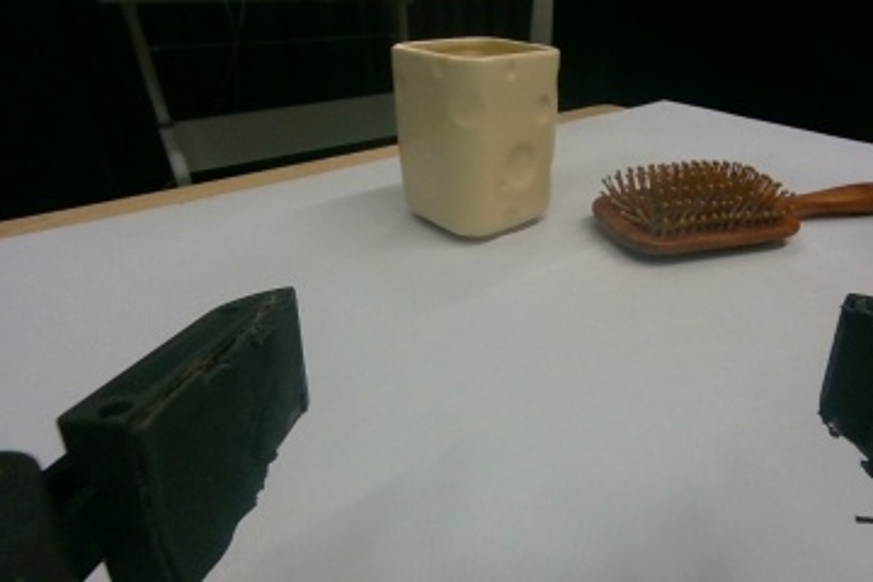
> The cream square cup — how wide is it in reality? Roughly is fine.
Around 10 cm.
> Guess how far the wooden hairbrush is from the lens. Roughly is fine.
Around 33 cm.
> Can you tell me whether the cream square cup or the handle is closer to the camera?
The cream square cup.
